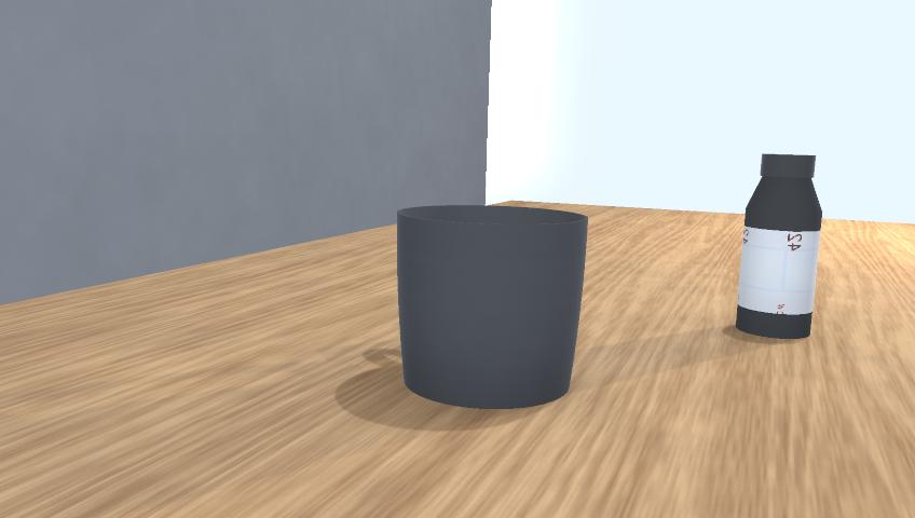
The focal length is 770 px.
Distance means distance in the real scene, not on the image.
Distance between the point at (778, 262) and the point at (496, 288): 8.7 in
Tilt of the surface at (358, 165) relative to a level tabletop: 90 degrees
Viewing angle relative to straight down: 81 degrees
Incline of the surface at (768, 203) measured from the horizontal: 68 degrees
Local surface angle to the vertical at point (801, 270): 0 degrees
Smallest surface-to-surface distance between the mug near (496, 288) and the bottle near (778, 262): 5.9 in
